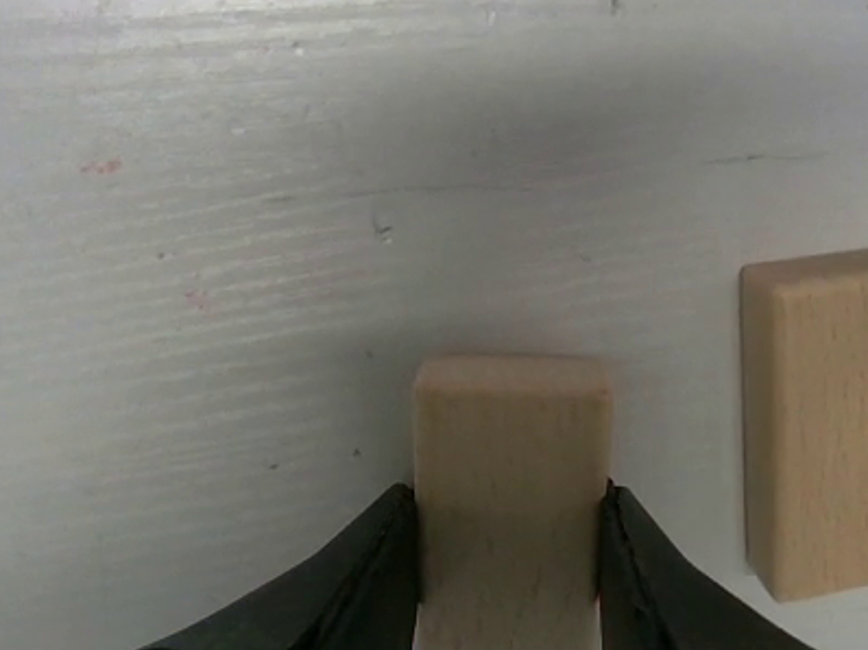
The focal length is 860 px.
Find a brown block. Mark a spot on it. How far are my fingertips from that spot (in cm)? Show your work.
Where the fingertips would meet: at (511, 509), depth: about 14.9 cm
Brown block: at (845, 326), depth: about 13.3 cm
Ahead = object depth - fingertip depth = 13.3 - 14.9 = -1.6 cm
Right of the fingertips: about 5.3 cm
Down from the fingertips: about -3.0 cm
Straight-line distance = sqrt(ahead^2 + right^2 + down^2) = sqrt((-1.6)^2 + 5.3^2 + (-3.0)^2) = 6.3 cm
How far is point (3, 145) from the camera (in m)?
0.117
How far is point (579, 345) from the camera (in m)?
0.142
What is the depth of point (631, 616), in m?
0.097
